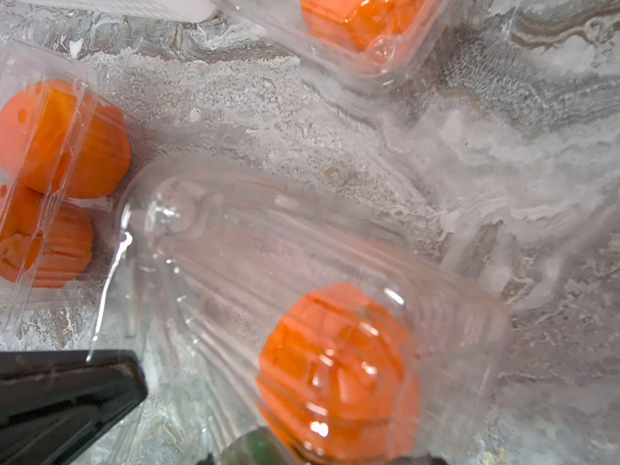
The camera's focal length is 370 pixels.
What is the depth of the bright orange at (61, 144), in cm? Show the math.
Actual size ≈ 6.6 cm
Edge pixels: (38, 191), (89, 90)
Apparent size = sqrt((89 - 38)^2 + (191 - 90)^2) = 113 px
Depth = focal length * actual size / apparent size = 370 * 6.6 / 113 = 21.6 cm
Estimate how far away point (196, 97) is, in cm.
26.7
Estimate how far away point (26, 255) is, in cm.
24.0
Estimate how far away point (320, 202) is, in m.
0.213
